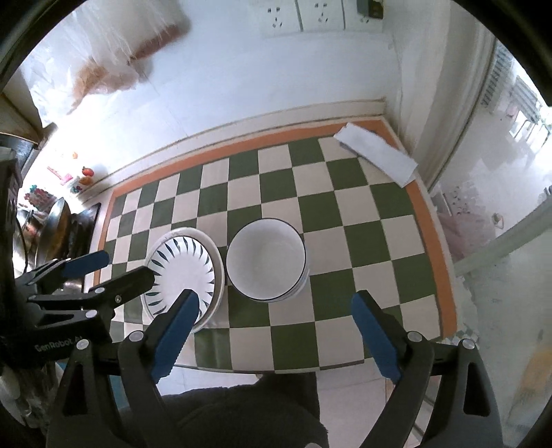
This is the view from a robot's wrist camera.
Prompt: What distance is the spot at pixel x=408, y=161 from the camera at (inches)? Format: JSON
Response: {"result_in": 15.2}

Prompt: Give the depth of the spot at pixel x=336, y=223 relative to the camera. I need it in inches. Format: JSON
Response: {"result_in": 15.2}

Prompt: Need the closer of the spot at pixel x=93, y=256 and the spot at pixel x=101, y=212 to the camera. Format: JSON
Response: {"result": "spot at pixel x=93, y=256"}

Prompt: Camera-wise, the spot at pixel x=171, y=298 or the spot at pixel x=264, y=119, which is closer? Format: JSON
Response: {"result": "spot at pixel x=171, y=298"}

